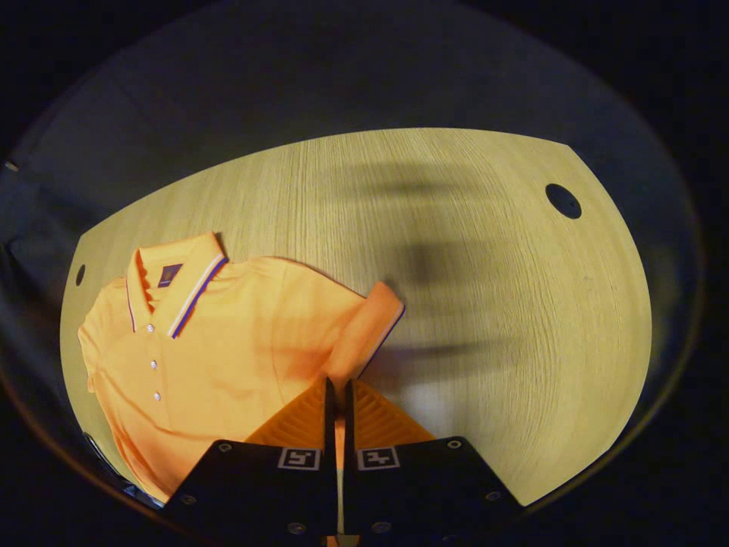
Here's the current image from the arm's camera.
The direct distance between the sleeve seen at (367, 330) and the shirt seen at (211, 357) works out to 136 millimetres.
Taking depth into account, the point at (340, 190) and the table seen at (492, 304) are 183 millimetres apart.
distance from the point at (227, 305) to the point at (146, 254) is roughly 168 millimetres
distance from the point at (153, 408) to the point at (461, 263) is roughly 350 millimetres
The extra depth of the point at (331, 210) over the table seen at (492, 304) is 45 millimetres.
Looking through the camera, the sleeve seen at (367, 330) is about 156 millimetres away.
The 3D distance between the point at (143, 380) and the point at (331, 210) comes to 298 millimetres.
